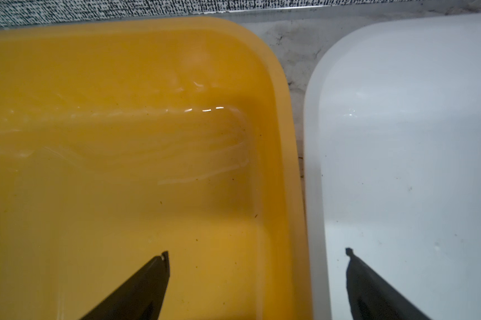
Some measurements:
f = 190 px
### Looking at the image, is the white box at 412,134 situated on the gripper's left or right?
right

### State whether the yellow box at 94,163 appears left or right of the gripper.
left

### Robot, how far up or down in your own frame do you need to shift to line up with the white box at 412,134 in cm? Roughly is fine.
up by 4

